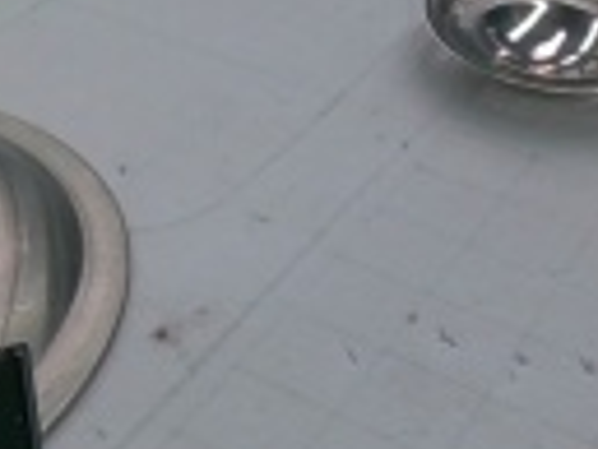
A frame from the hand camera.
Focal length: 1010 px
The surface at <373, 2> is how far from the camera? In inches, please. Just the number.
12.7
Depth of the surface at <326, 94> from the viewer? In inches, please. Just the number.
11.1
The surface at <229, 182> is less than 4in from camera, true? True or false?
False.
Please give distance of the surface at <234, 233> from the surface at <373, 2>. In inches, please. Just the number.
4.6
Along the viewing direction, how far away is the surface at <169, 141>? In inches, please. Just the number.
10.5
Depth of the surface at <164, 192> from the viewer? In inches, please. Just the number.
9.9
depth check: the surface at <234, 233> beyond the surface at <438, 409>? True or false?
True.
